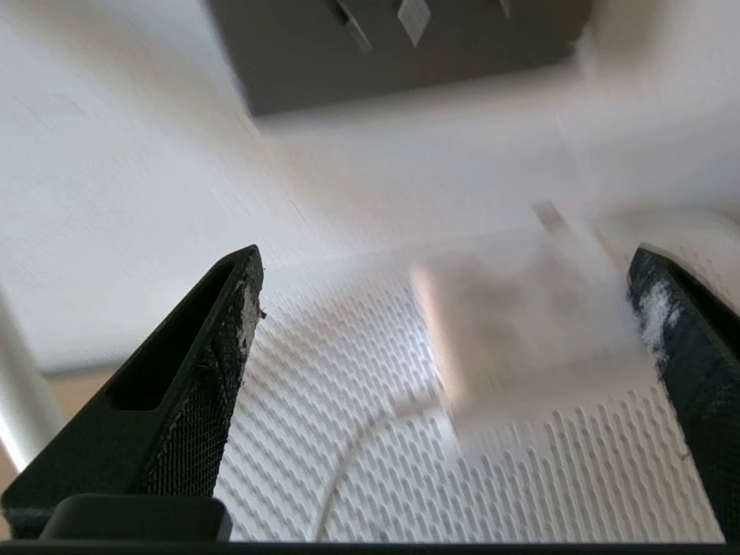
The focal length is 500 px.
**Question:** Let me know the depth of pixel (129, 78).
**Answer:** 5.0 inches

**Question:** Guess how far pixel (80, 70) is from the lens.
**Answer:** 4.9 inches

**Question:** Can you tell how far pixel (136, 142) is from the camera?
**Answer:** 5.5 inches

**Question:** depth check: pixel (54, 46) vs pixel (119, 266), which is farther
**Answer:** pixel (119, 266)

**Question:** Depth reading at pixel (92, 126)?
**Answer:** 5.4 inches

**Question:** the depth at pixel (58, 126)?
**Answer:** 5.4 inches

